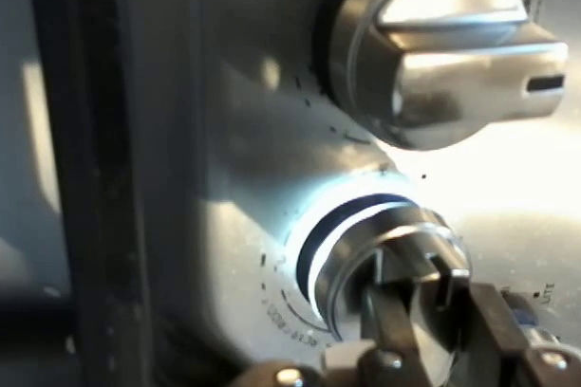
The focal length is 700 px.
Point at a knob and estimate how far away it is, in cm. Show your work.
Position in the image: (441, 64)
Opposite edges: (325, 76), (526, 14)
Span in the image = √((526 − 325)² + (76 − 14)²) = 210 px
Real span ≈ 4.3 cm
Depth = focal length × real span ÷ span in the image = 700 × 4.3 ÷ 210 = 14.3 cm
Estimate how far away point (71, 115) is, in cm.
12.6
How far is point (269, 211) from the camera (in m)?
0.183
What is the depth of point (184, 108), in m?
0.163
